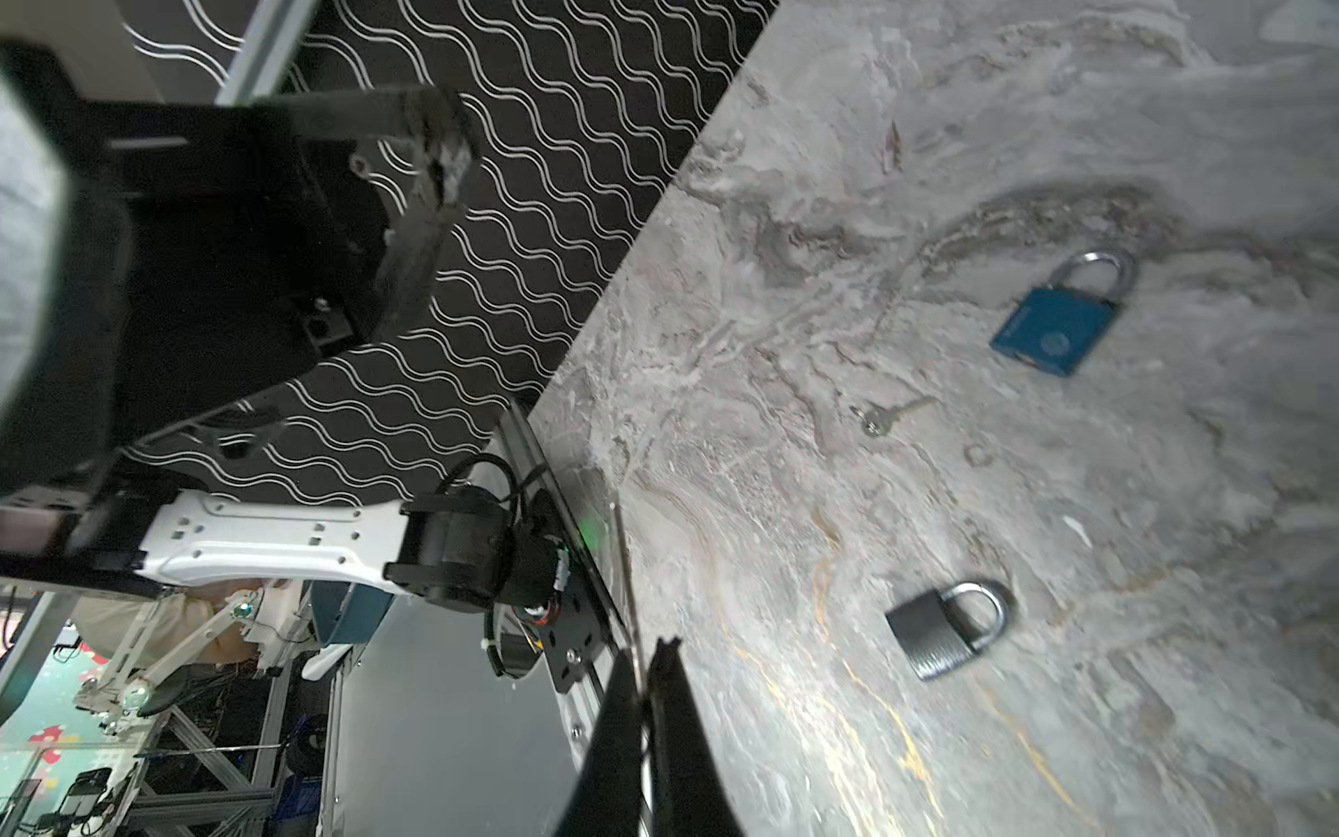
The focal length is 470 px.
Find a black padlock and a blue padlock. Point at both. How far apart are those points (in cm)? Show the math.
Black padlock: at (942, 630), depth ≈ 22.3 cm
Blue padlock: at (1057, 319), depth ≈ 23.3 cm
Offset in the image plane ≈ 15.4 cm
Depth offset = 23.3 - 22.3 = 1.0 cm
Distance = √(offset in the image plane² + depth offset²) = √(15.4² + 1.0²) = 15.4 cm
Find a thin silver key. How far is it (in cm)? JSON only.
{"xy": [875, 422], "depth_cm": 29.5}
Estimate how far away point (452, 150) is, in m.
0.10
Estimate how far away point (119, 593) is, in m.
0.35
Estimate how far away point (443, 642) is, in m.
0.57
